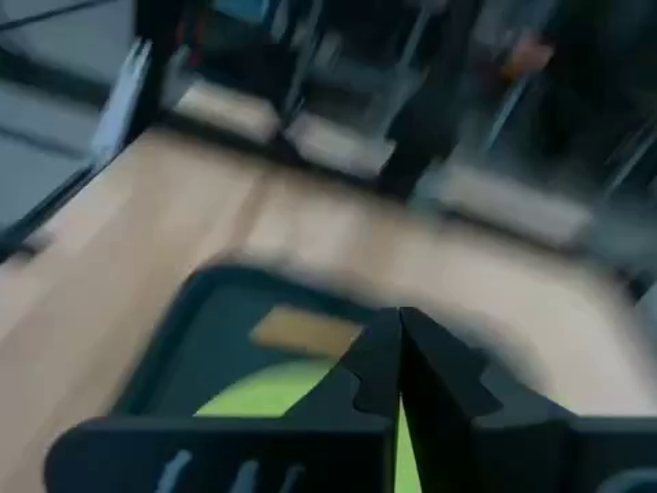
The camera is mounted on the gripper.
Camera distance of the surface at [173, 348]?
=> Approx. 34.9 centimetres.
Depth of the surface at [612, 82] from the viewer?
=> Approx. 279.3 centimetres.
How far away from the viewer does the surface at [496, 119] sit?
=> Approx. 319.0 centimetres.
